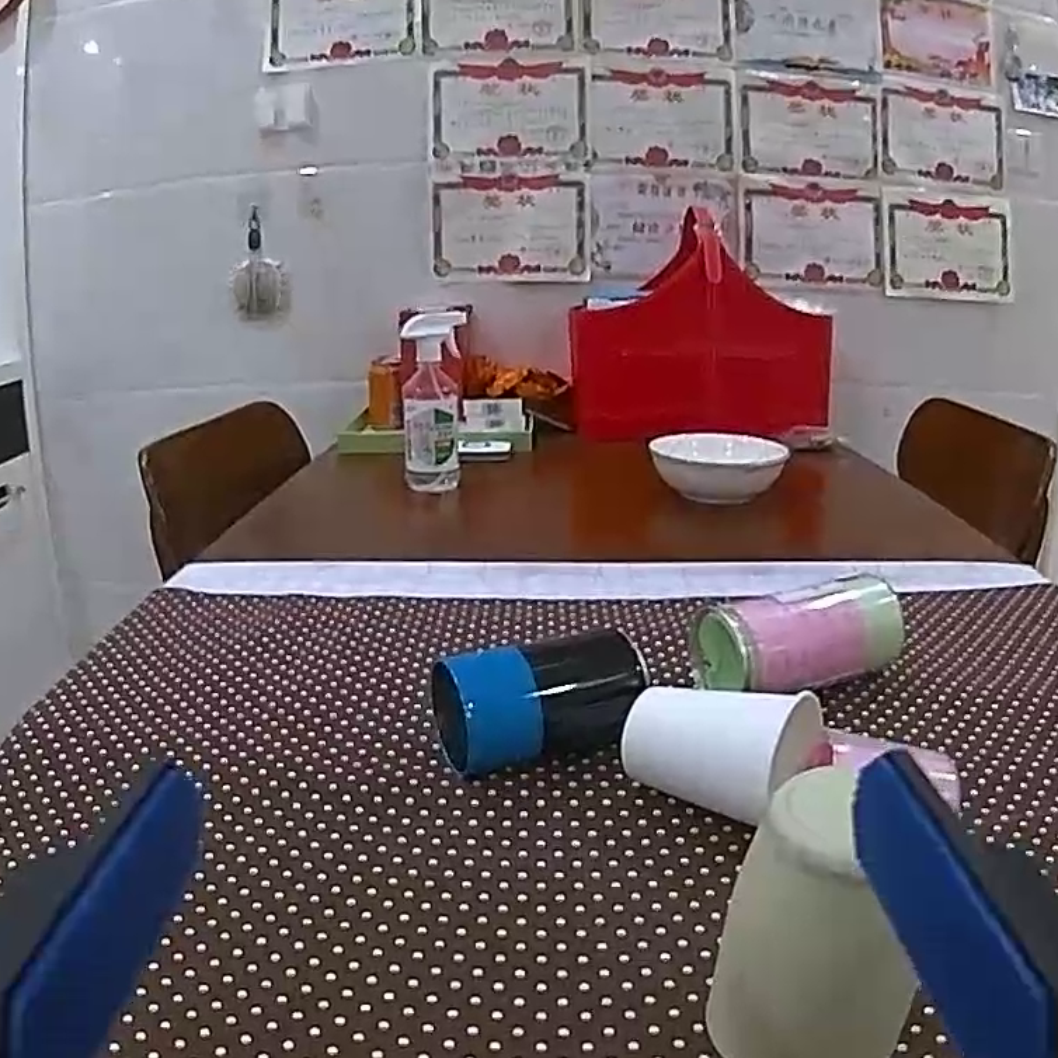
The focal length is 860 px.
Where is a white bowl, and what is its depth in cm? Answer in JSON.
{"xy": [713, 467], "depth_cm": 95.6}
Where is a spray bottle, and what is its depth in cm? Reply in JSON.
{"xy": [432, 392], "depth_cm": 104.0}
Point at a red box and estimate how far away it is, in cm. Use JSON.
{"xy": [706, 352], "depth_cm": 130.4}
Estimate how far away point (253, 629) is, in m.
0.653
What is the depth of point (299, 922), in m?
0.348
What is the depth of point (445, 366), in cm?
105.2
